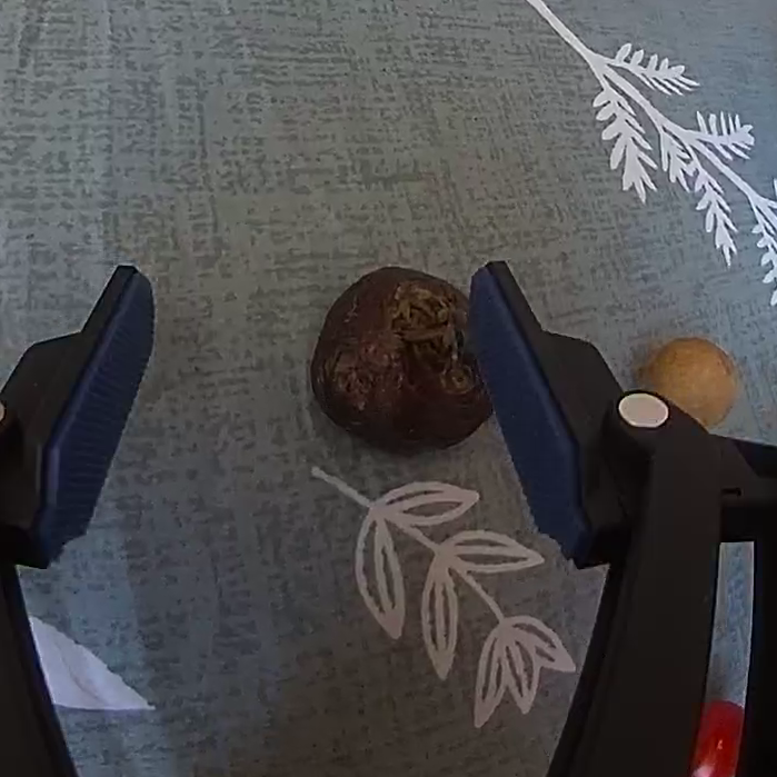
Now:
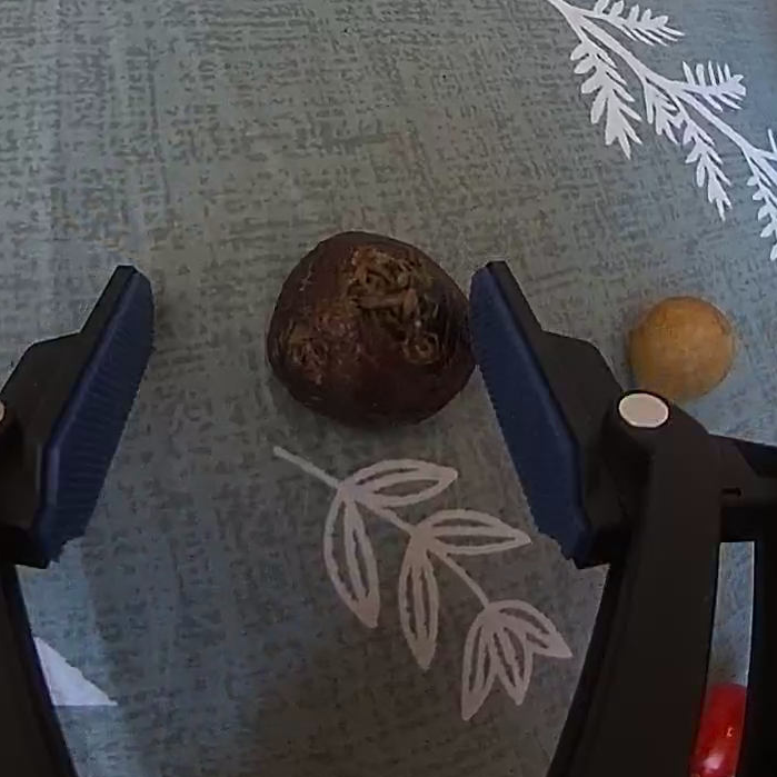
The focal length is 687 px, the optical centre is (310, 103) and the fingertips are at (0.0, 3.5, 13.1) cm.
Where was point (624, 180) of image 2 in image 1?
[638, 225]
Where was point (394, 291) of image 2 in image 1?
[434, 326]
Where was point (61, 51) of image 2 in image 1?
[113, 76]
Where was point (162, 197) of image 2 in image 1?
[211, 225]
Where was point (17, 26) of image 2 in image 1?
[68, 48]
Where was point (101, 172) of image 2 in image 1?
[152, 198]
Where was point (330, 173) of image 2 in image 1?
[369, 209]
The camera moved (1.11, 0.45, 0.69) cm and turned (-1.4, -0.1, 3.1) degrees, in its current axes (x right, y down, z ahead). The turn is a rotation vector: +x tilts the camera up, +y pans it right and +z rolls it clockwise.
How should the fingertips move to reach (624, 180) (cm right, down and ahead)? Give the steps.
Match in image 1: (638, 225)
Lens distortion: too large to triangulate
Estimated depth ~ 18.0 cm
Right of the camera ~ 8.9 cm
Down from the camera ~ 2.2 cm
From the fingertips = (right, down, depth) - fingertips = (8.9, 2.2, 18.0) - (0.0, 3.5, 13.1) = (8.9, -1.3, 4.9) cm
Would the fingertips close on that exact spot? no
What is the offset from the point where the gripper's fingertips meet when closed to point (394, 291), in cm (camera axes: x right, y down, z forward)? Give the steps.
Match in image 1: (434, 326)
Lens distortion: too large to triangulate
Estimated depth ~ 12.0 cm
Right of the camera = (x - centre x) * depth / focal length = (394 - 310) * 12.0 / 687 = 1.5 cm
Down from the camera = (y - centre y) * depth / focal length = (291 - 103) * 12.0 / 687 = 3.3 cm
From the fingertips = (right, down, depth) - fingertips = (1.5, 3.3, 12.0) - (0.0, 3.5, 13.1) = (1.5, -0.2, -1.1) cm
Would the fingertips close on that exact spot? yes
